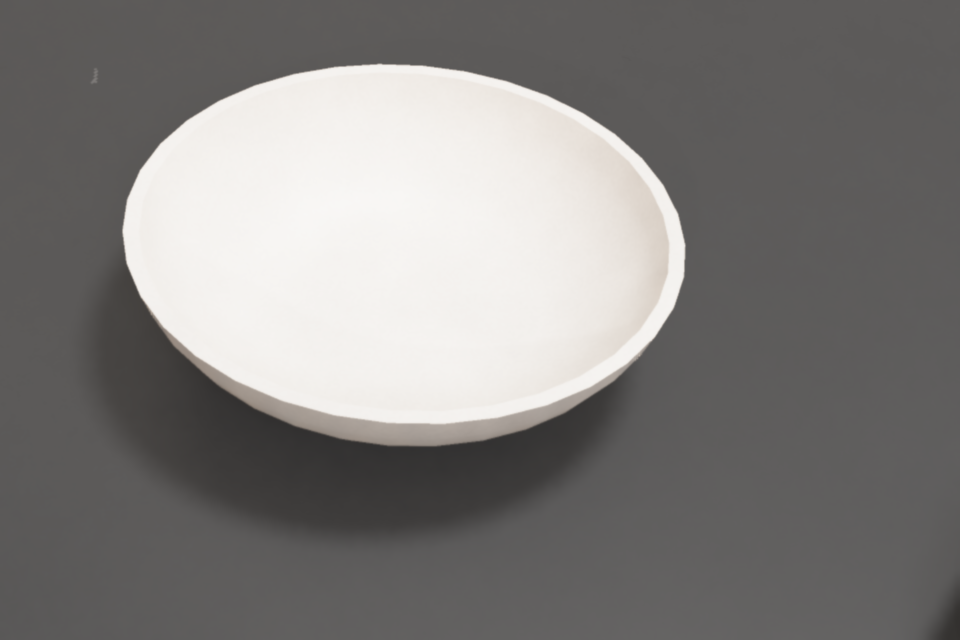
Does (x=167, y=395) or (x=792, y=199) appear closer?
(x=167, y=395)

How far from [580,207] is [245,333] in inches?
3.04

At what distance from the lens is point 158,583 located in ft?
0.97

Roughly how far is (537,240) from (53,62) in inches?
5.21

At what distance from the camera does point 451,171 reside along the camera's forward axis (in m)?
0.37

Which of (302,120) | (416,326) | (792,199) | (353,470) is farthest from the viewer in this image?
(792,199)

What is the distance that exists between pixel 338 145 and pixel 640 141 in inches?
3.07

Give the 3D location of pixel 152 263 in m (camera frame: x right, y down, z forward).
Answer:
(-0.063, -0.011, 0.326)

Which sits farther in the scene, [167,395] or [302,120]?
[302,120]

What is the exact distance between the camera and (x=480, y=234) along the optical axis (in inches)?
14.47

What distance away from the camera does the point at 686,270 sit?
372 millimetres

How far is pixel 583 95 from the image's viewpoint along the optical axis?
1.372 feet

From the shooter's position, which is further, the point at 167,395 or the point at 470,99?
the point at 470,99

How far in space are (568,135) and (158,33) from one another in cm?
12.0

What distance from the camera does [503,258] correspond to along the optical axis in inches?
14.30

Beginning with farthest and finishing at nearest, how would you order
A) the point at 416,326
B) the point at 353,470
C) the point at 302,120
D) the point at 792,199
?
the point at 792,199 > the point at 302,120 > the point at 416,326 > the point at 353,470

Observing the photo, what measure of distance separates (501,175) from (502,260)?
2.1 cm

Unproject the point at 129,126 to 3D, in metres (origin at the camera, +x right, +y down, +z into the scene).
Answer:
(-0.082, -0.045, 0.393)

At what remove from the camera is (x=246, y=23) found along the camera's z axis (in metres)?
0.43

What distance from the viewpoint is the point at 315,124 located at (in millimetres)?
369

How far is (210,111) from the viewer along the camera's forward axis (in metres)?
0.35

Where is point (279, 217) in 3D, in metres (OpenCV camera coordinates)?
(-0.043, -0.022, 0.362)

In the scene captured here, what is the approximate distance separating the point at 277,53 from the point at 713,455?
0.528 ft
